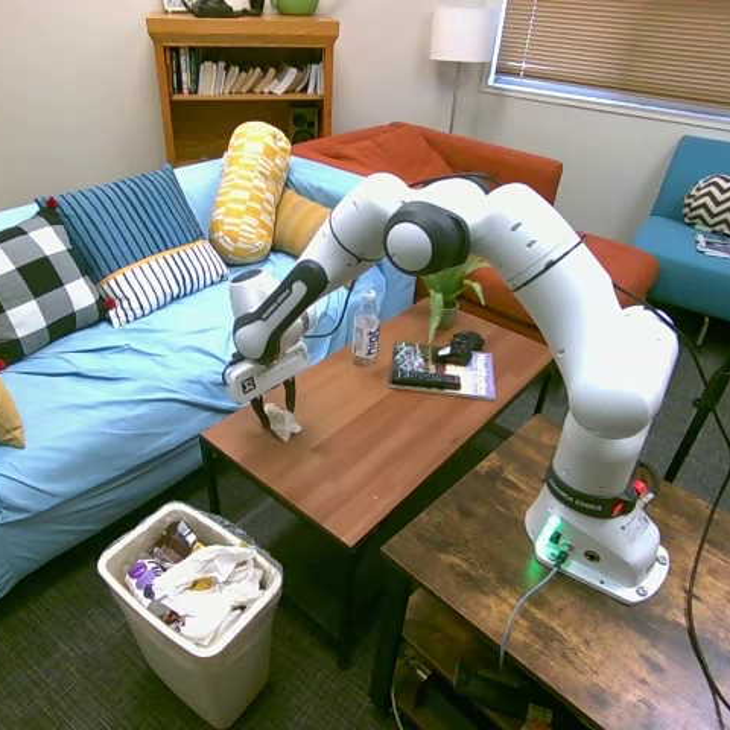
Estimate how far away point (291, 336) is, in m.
1.11
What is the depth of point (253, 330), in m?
1.07
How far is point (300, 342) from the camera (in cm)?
129.1
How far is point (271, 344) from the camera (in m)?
1.07
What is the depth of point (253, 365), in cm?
123.8
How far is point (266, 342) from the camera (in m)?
1.07
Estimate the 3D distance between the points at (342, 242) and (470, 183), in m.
0.21
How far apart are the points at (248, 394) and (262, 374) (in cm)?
5.0
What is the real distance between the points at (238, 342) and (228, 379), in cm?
15.1
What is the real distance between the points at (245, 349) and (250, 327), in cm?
4.3
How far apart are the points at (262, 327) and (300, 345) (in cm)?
24.5
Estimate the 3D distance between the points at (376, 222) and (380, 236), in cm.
2.5
